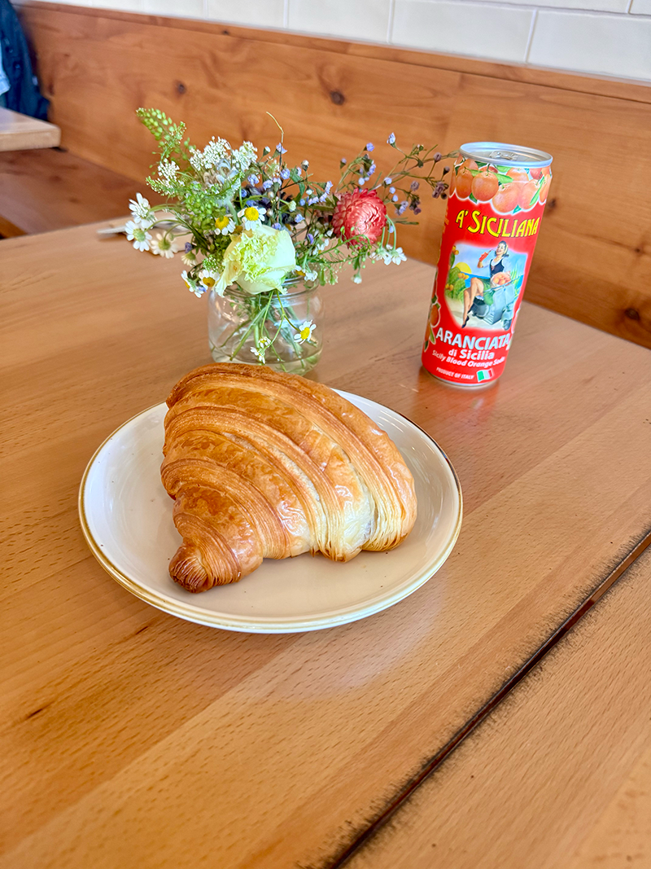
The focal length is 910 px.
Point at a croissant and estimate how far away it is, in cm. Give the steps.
Location: (275, 475)
Edges: (164, 455), (414, 497)
Size in the image = √((414 - 164)² + (497 - 455)²) = 254 px
Real size ≈ 12.1 cm
Distance from the camera = focal length × real size / size in the image = 910 × 12.1 / 254 = 43.4 cm
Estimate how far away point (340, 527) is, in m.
0.43
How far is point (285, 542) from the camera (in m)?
0.43
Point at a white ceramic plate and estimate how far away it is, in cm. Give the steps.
Location: (274, 585)
Edges: (81, 528), (452, 548)
Size in the image = √((452 - 81)² + (548 - 528)²) = 372 px
Real size ≈ 17.8 cm
Distance from the camera = focal length × real size / size in the image = 910 × 17.8 / 372 = 43.5 cm
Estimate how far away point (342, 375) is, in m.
0.61
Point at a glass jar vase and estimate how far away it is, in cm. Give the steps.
Location: (268, 326)
Edges: (208, 325), (322, 330)
Size in the image = √((322 - 208)² + (330 - 325)²) = 114 px
Real size ≈ 7.2 cm
Distance from the camera = focal length × real size / size in the image = 910 × 7.2 / 114 = 57.5 cm
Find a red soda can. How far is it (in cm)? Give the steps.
Location: (483, 260)
Edges: (457, 385), (509, 145)
Size in the image = √((509 - 457)² + (385 - 145)²) = 246 px
Real size ≈ 14.8 cm
Distance from the camera = focal length × real size / size in the image = 910 × 14.8 / 246 = 54.7 cm
